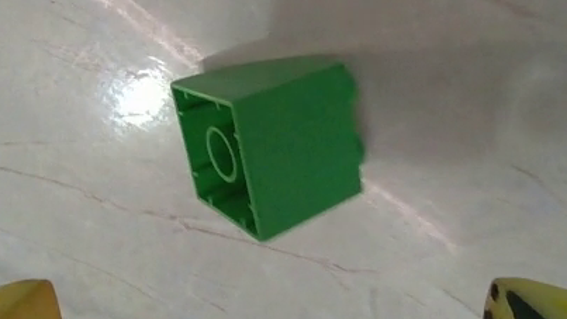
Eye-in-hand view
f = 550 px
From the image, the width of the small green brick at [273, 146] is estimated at 0.042 m.
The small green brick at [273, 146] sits 0.114 m from the camera.
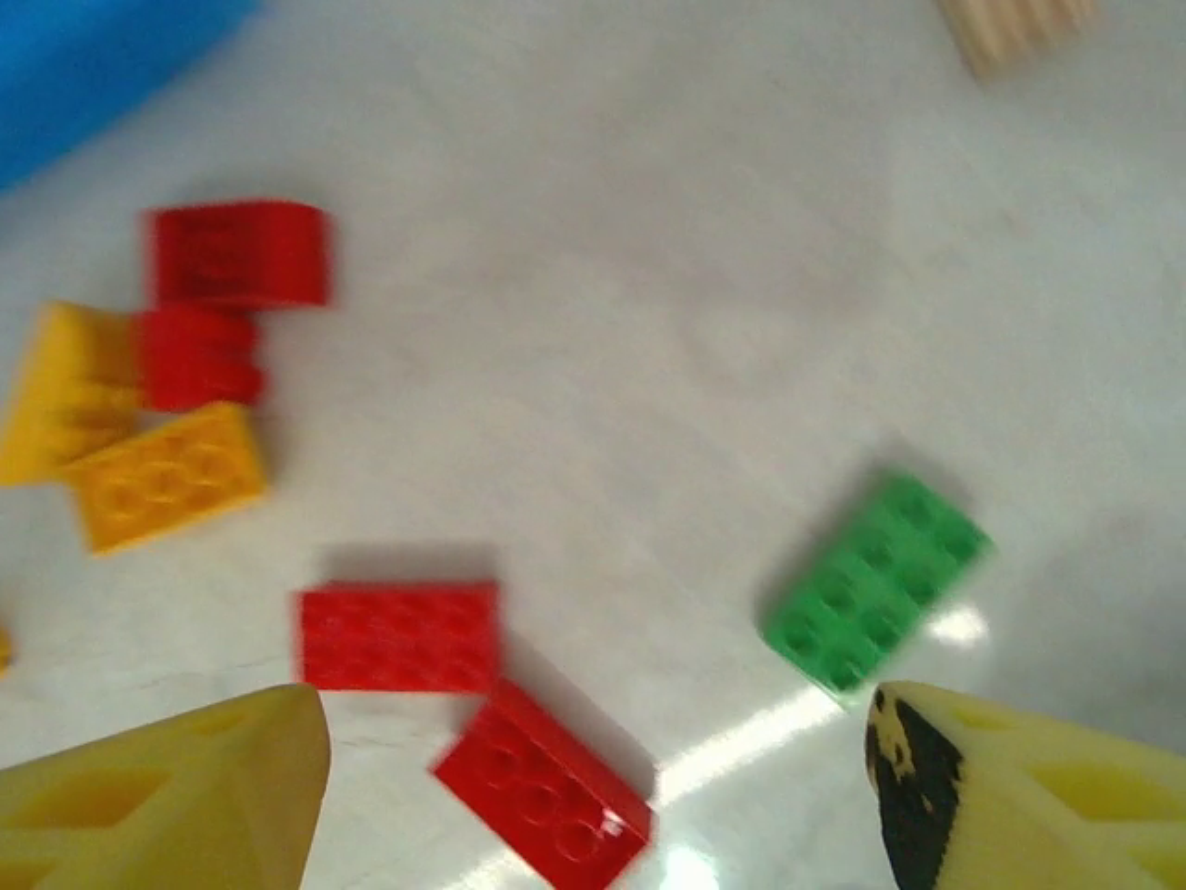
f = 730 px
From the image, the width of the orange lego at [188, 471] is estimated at 0.032 m.
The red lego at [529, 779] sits 0.218 m from the camera.
